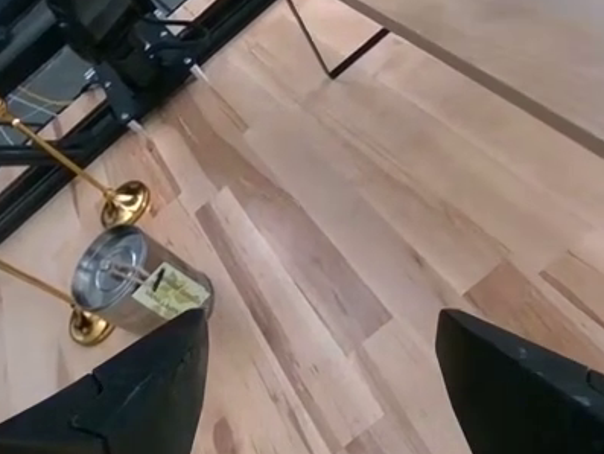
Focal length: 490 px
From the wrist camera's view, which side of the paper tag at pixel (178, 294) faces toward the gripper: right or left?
Right.

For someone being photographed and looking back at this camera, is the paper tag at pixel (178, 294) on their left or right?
Right.

